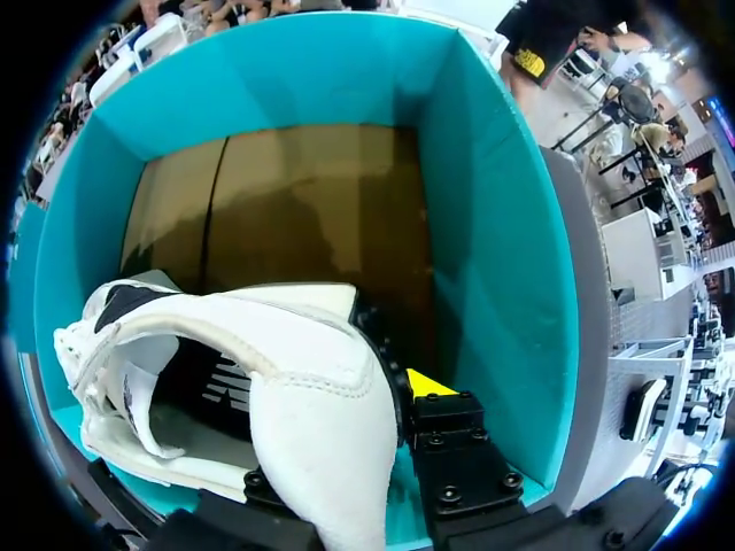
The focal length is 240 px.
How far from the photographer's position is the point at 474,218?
13.8cm

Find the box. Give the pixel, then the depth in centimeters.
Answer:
(505, 264), 11.2 centimeters

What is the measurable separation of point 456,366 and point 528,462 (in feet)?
0.31

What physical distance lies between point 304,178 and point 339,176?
32mm

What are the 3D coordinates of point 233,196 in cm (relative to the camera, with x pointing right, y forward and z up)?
(-14.1, 18.5, 8.0)

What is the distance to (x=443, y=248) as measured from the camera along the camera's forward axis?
0.19 metres

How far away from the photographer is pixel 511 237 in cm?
10.6

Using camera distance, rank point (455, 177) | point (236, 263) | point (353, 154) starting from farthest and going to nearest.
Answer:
point (353, 154)
point (236, 263)
point (455, 177)

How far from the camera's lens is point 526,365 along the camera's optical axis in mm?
94

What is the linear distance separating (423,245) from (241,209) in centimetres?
16.9

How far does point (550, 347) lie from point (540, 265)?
0.114 feet

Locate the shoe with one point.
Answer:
(288, 380)

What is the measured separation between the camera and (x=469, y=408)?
0.252 ft

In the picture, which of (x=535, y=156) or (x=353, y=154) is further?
(x=353, y=154)

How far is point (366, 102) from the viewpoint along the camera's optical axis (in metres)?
0.18

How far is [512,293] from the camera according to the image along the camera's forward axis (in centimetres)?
10.7

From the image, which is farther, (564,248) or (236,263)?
(236,263)

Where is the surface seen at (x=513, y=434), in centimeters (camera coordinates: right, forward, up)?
(6.7, 9.4, -7.9)

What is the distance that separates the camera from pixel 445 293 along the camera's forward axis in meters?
0.19
